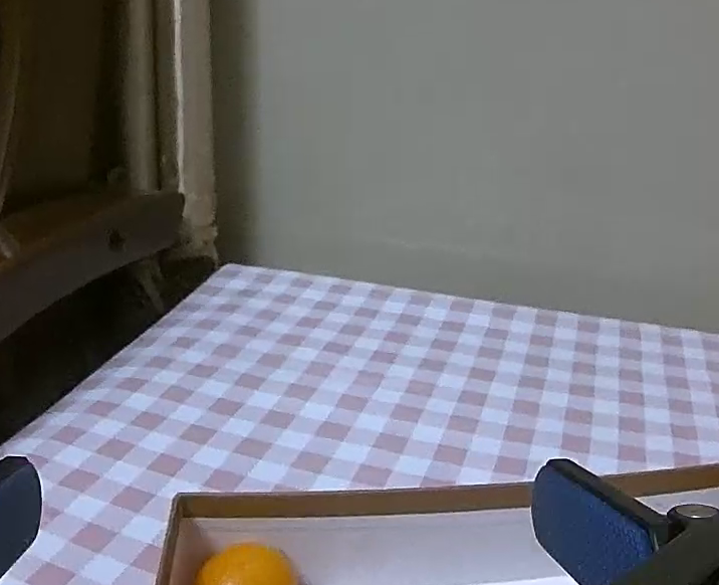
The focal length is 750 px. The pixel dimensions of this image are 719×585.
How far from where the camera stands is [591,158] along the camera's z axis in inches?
20.88

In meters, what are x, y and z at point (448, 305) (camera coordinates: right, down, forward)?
(0.063, 0.009, 0.531)

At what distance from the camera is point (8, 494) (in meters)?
0.116

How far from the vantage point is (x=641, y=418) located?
393mm

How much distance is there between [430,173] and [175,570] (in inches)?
16.25

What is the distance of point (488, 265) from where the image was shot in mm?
584

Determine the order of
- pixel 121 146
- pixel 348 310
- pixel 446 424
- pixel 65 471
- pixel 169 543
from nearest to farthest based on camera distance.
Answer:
pixel 169 543
pixel 65 471
pixel 446 424
pixel 348 310
pixel 121 146

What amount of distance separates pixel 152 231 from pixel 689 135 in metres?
0.396

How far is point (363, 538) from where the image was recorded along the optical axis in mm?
253

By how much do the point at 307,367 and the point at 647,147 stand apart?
292 millimetres

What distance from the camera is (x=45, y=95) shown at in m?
0.476

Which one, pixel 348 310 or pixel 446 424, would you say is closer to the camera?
pixel 446 424

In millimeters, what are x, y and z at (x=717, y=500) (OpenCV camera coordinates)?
(143, 82, 267)

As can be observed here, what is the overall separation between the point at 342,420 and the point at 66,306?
8.44 inches

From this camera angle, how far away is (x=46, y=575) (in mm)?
260

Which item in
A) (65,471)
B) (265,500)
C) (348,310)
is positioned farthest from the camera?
(348,310)

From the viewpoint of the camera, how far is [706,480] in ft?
0.871

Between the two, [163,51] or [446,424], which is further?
[163,51]

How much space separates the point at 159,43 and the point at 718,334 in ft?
1.604

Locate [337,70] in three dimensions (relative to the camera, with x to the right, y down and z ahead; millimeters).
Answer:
(-15, -173, 571)

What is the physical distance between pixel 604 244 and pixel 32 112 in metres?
0.422

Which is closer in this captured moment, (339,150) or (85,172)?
(85,172)

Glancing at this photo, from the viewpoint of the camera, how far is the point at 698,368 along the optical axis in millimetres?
447
